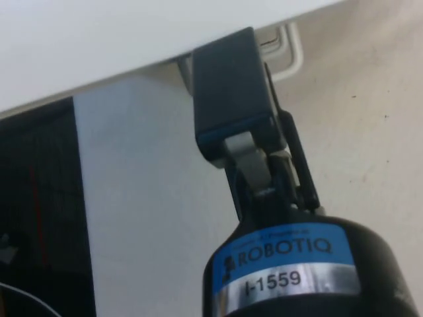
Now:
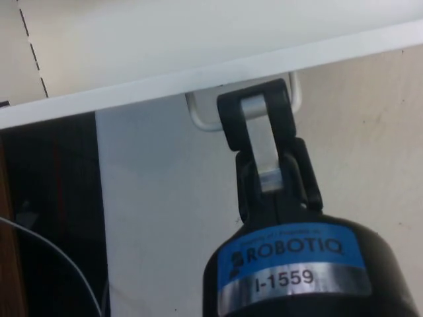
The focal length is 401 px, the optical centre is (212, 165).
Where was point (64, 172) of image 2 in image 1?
[43, 205]
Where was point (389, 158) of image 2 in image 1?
[375, 215]
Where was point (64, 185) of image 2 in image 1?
[43, 218]
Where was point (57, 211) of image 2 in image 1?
[37, 244]
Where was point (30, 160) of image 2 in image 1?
[8, 194]
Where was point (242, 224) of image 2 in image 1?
hidden
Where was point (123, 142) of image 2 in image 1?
[112, 203]
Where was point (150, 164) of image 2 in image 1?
[139, 223]
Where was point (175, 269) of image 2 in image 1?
out of view
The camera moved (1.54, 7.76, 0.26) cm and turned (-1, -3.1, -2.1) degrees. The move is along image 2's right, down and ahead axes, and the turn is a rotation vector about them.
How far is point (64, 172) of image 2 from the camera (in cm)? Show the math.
In image 1: (43, 205)
Lens distortion: small
Without the rotation = (43, 205) rotated by (1, 3.1, 2.1) degrees = (67, 191)
Disparity in y = 191 - 172 = 19 px
Pixels from centre = 191 - 165 = 26 px
Depth = (focal length · move down - pixels from centre · move ahead) / disparity = (401 · 7.76 - 26 · 0.26) / 19 = (3111.76 - 6.76) / 19 = 3105 / 19 = 163.4 cm
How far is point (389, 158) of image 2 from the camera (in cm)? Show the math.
In image 1: (375, 215)
Lens distortion: small
Without the rotation = (375, 215) rotated by (1, 3.1, 2.1) degrees = (399, 215)
Disparity in y = 215 - 158 = 57 px
Pixels from centre = 215 - 165 = 50 px
Depth = (focal length · move down - pixels from centre · move ahead) / disparity = (401 · 7.76 - 50 · 0.26) / 57 = (3111.76 - 13) / 57 = 3098.76 / 57 = 54.4 cm
